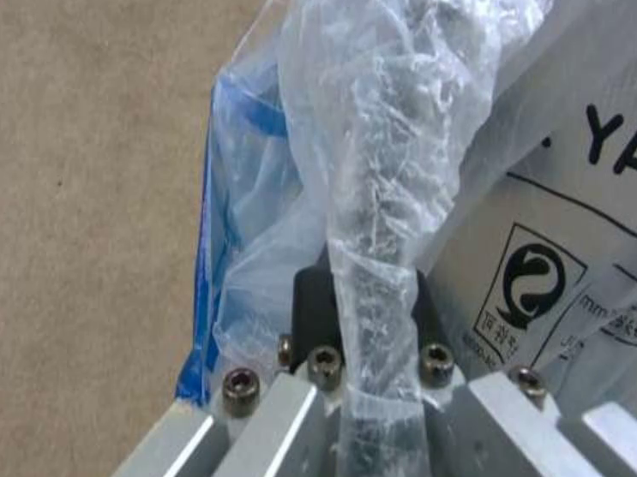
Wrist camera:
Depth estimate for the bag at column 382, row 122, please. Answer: 10.5 cm
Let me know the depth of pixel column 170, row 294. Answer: 44.9 cm
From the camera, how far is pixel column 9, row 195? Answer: 45.4 cm
